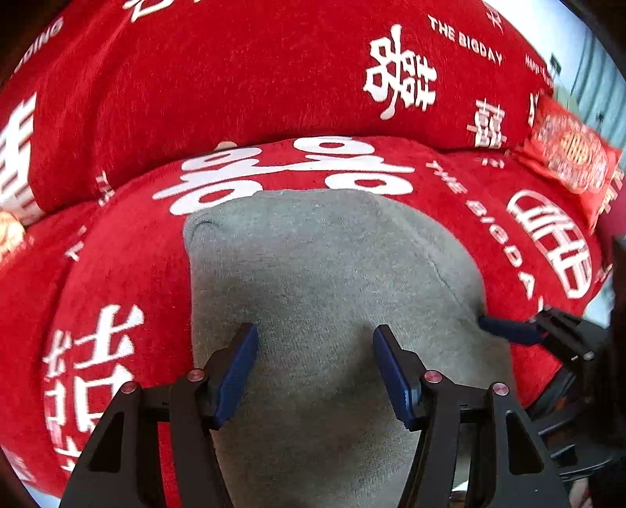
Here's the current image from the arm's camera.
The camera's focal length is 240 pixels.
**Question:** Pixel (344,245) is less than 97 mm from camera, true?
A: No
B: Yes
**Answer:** A

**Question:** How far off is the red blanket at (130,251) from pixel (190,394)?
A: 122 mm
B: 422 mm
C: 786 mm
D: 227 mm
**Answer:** D

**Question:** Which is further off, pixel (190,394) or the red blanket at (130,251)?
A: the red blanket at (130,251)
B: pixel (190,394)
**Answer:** A

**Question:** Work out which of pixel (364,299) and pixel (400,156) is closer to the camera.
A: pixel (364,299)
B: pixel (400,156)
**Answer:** A

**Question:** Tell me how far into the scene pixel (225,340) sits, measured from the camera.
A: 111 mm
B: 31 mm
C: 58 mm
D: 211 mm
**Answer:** A

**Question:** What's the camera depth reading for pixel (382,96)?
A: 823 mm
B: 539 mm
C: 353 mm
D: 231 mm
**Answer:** C

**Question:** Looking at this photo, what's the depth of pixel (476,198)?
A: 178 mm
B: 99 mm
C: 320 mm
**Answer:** C

